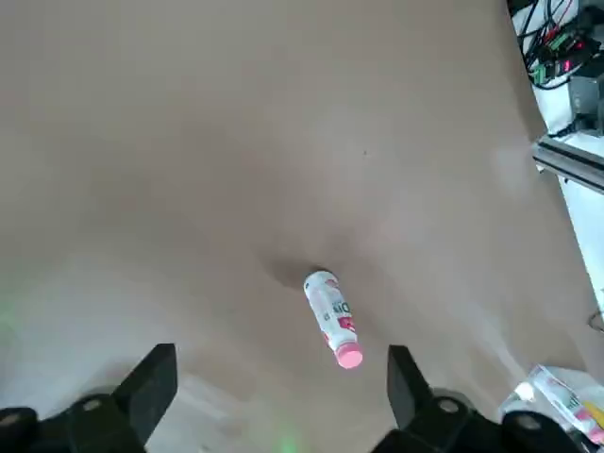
To reach the pink cap near (349, 354), the hand has to go right.
Depth-wise, along the approach, the pink cap near (349, 354) lies in front of the fingers by 393 mm.
Aligning the fingers with the pink cap near (349, 354), as seen in the wrist camera, takes a vertical move of 191 mm down.
